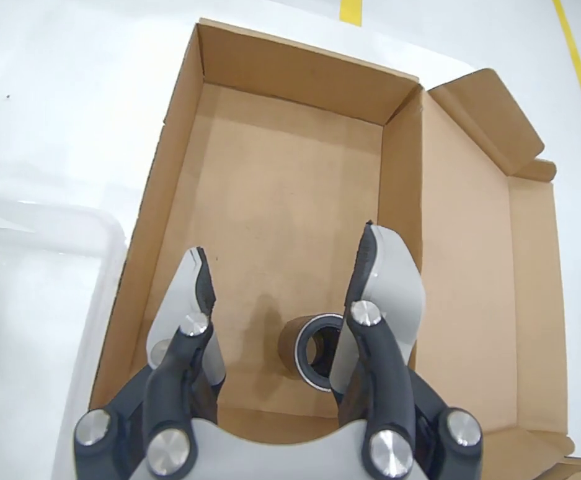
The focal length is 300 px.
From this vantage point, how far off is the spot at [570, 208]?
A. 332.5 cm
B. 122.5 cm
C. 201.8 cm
B.
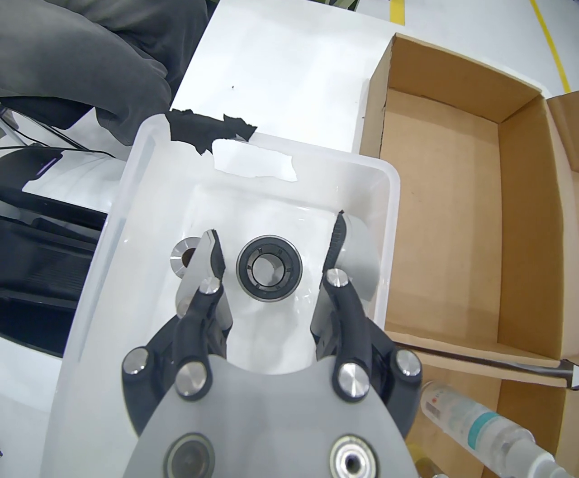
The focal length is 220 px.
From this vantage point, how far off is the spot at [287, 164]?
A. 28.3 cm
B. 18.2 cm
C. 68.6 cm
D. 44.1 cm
B.
